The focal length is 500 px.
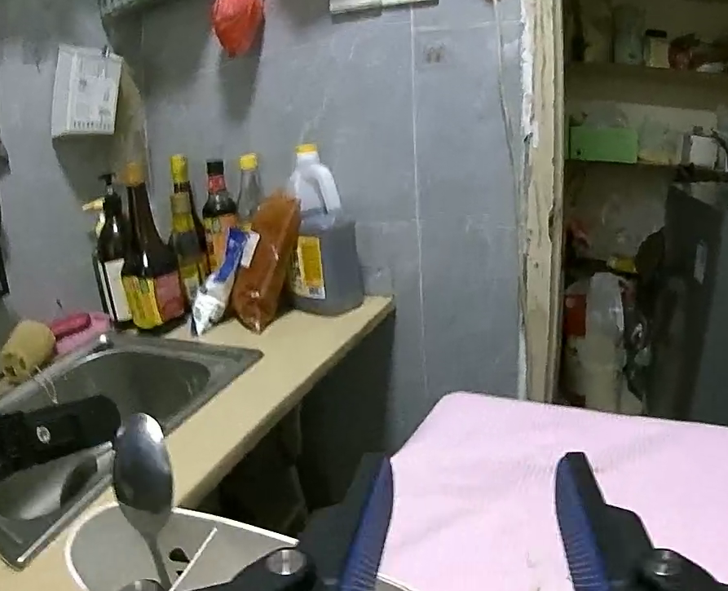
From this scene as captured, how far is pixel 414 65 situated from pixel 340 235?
10.82 inches

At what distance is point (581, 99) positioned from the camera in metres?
1.723

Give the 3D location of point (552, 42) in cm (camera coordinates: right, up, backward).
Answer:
(24.7, 36.6, -61.1)

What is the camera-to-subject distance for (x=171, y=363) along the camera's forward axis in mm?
695

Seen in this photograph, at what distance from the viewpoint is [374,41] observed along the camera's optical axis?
693 mm

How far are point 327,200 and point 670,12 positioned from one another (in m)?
1.716

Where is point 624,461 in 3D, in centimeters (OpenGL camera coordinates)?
(21.9, -14.2, -37.0)

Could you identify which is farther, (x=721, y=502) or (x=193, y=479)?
(x=193, y=479)

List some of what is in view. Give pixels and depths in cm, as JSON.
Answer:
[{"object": "pink cloth", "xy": [710, 523], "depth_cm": 28.1}, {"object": "open doorway", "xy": [710, 156], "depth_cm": 147.9}, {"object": "spoon", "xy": [143, 466], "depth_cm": 21.0}]

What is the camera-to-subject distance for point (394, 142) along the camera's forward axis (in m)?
0.734

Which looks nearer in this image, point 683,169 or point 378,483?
point 378,483

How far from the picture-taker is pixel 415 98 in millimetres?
699

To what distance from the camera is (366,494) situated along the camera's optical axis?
0.098m

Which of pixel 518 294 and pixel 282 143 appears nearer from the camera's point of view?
pixel 518 294

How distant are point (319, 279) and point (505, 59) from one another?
16.32 inches

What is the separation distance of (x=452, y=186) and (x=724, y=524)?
1.881 feet

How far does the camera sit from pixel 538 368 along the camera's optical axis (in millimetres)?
762

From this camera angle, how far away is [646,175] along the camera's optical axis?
165.8cm
